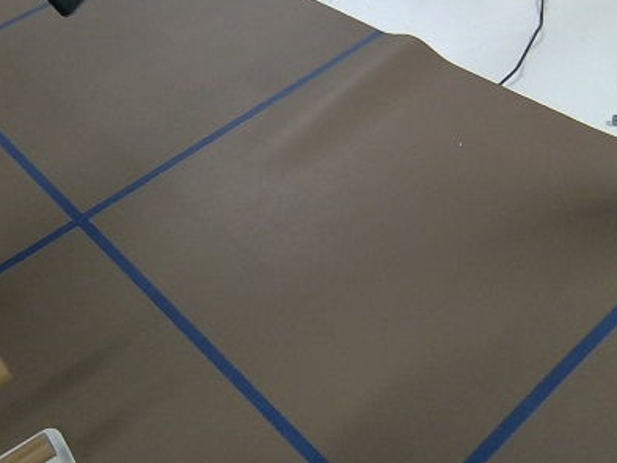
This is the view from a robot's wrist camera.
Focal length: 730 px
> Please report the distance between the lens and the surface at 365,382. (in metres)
The estimated depth of the surface at 365,382 from the camera is 0.523 metres.
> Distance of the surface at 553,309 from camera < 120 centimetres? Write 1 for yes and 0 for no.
1
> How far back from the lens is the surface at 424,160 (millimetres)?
The surface at 424,160 appears at a camera distance of 678 millimetres.
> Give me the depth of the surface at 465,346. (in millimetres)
From the lens, the surface at 465,346 is about 536 millimetres away.
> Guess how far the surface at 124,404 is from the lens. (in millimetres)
Measured from the camera, the surface at 124,404 is 530 millimetres away.
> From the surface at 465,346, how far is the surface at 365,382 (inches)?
The surface at 465,346 and the surface at 365,382 sit about 3.1 inches from each other.
